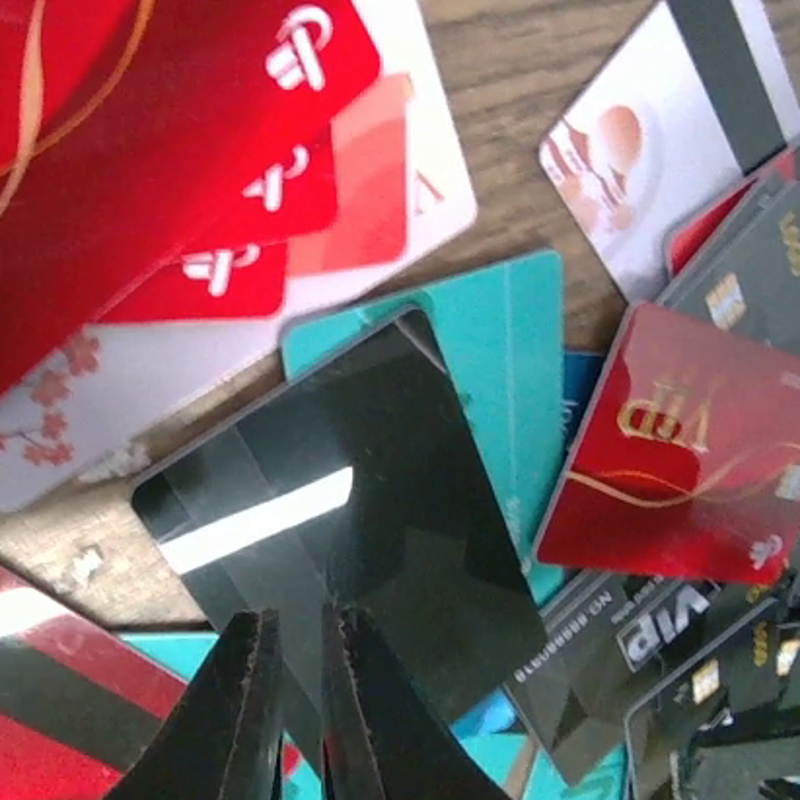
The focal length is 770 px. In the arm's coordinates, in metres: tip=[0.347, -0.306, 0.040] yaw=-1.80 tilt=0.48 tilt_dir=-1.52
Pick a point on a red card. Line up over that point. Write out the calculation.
Red card: pixel (703, 452)
Where the gripper would land: (222, 551)
Offset right in the image: about 0.106 m
Offset up in the image: about -0.002 m
Image right, in the arm's axes = (cos(yaw), sin(yaw)) = (cos(-1.80), sin(-1.80)) = (-0.227, -0.974)
Image up, in the arm's axes = (-sin(yaw), cos(yaw)) = (0.974, -0.227)
Move = offset right * image right + offset up * image up = 0.106 * (-0.227, -0.974) + (-0.002) * (0.974, -0.227) = (-0.026, -0.103) m
New position = tip + move = (0.347, -0.306) + (-0.026, -0.103) = (0.321, -0.409) m
Length of the move = sqrt((-0.026)^2 + (-0.103)^2) = 0.106 m
Lined up to begin with (within 0.02 m)? 0.106 >= 0.02, so no
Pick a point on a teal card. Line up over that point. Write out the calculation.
Teal card: pixel (495, 316)
Where the gripper would land: (222, 551)
Offset right in the image: about 0.050 m
Offset up in the image: about 0.033 m
Image right, in the arm's axes = (cos(yaw), sin(yaw)) = (cos(-1.80), sin(-1.80)) = (-0.227, -0.974)
Image up, in the arm's axes = (-sin(yaw), cos(yaw)) = (0.974, -0.227)
Move = offset right * image right + offset up * image up = 0.050 * (-0.227, -0.974) + 0.033 * (0.974, -0.227) = (0.021, -0.056) m
New position = tip + move = (0.347, -0.306) + (0.021, -0.056) = (0.368, -0.362) m
Length of the move = sqrt(0.021^2 + (-0.056)^2) = 0.060 m
Lined up to begin with (within 0.02 m)? 0.060 >= 0.02, so no
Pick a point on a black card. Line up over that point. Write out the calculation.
Black card: pixel (343, 491)
Where the gripper would land: (222, 551)
Offset right in the image: about 0.021 m
Offset up in the image: about 0.007 m
Image right, in the arm's axes = (cos(yaw), sin(yaw)) = (cos(-1.80), sin(-1.80)) = (-0.227, -0.974)
Image up, in the arm's axes = (-sin(yaw), cos(yaw)) = (0.974, -0.227)
Move = offset right * image right + offset up * image up = 0.021 * (-0.227, -0.974) + 0.007 * (0.974, -0.227) = (0.002, -0.022) m
New position = tip + move = (0.347, -0.306) + (0.002, -0.022) = (0.349, -0.328) m
Length of the move = sqrt(0.002^2 + (-0.022)^2) = 0.022 m
Lined up to begin with (within 0.02 m)? 0.022 >= 0.02, so no
